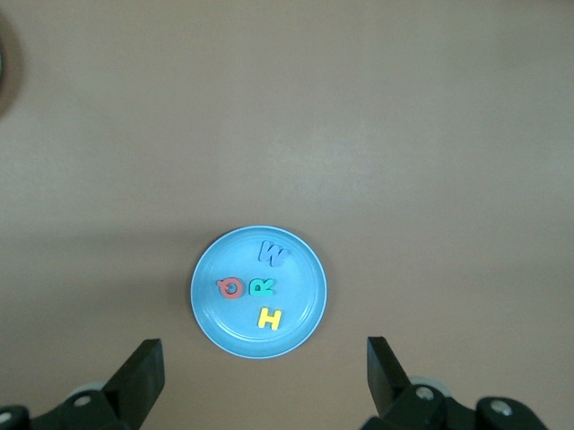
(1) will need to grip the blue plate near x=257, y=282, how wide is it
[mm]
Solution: roughly 197 millimeters
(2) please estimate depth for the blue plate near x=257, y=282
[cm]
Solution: 51.4 centimeters or so.
